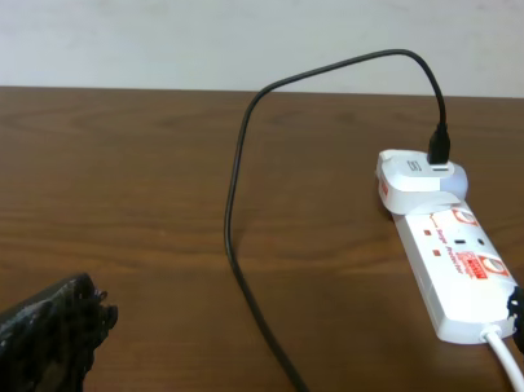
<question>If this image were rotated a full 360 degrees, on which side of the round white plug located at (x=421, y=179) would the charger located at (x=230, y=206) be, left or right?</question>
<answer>Left</answer>
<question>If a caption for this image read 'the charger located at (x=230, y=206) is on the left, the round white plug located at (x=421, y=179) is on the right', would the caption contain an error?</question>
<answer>No</answer>
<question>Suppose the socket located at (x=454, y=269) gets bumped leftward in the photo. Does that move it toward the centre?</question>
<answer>Yes</answer>
